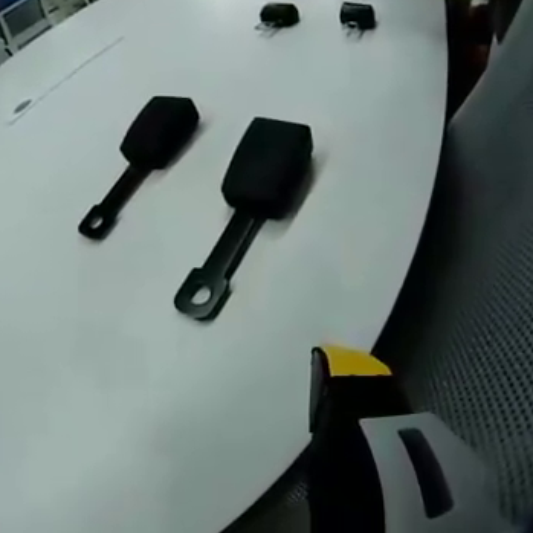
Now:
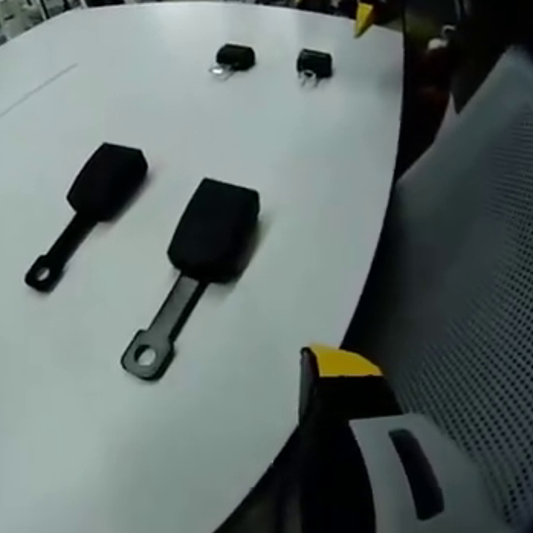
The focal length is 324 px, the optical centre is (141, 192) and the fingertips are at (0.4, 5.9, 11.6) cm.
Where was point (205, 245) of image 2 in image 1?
[258, 182]
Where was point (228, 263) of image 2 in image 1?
[283, 198]
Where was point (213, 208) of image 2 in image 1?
[264, 145]
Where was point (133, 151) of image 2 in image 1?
[183, 101]
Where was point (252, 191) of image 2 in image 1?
[303, 126]
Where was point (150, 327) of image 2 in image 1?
[204, 266]
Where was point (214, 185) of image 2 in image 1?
[265, 123]
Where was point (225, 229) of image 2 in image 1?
[278, 166]
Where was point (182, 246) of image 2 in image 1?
[235, 184]
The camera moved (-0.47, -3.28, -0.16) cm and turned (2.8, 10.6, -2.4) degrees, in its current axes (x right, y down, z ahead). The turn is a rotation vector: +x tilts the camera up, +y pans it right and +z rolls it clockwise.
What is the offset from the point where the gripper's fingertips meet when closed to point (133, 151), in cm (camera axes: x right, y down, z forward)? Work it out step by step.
In image 1: (183, 101)
Lens distortion: too large to triangulate
Depth ≈ 30.6 cm
Right of the camera = (x - centre x) * depth / focal length = (133 - 141) * 30.6 / 324 = -0.8 cm
Down from the camera = (y - centre y) * depth / focal length = (151 - 192) * 30.6 / 324 = -3.9 cm
From the fingertips = (right, down, depth) - fingertips = (-0.8, -3.9, 30.6) - (0.4, 5.9, 11.6) = (-1.2, -9.8, 19.0) cm
Between the fingers? no
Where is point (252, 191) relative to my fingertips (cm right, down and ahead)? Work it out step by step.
In image 1: (303, 126)
Lens distortion: too large to triangulate
Depth ≈ 23.8 cm
Right of the camera ≈ 8.5 cm
Down from the camera ≈ -0.1 cm
From the fingertips = (right, down, depth) - fingertips = (8.5, -0.1, 23.8) - (0.4, 5.9, 11.6) = (8.1, -6.0, 12.2) cm
Between the fingers? no
